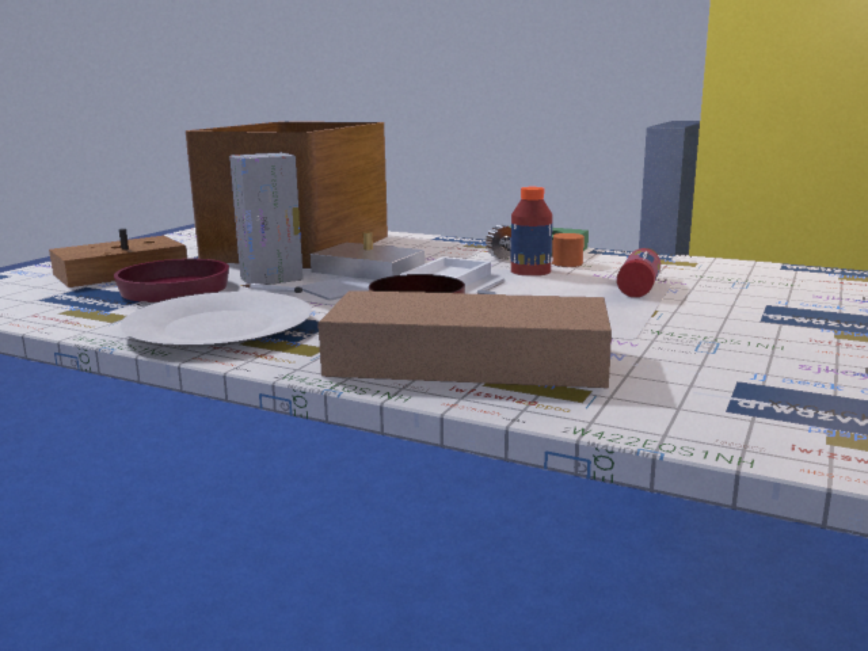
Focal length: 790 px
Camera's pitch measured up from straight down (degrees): 73
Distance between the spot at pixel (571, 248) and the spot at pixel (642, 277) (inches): 6.9
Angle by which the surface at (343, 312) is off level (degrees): 0
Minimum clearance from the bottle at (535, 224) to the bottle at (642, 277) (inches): 3.9
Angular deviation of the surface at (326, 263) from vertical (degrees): 1
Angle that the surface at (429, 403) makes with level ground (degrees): 0
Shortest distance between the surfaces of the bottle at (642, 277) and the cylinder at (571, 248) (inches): 3.2
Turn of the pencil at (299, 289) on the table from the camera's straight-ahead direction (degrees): 71
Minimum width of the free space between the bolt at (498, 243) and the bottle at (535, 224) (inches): 0.7
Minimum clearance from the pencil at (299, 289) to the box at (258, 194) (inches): 0.2
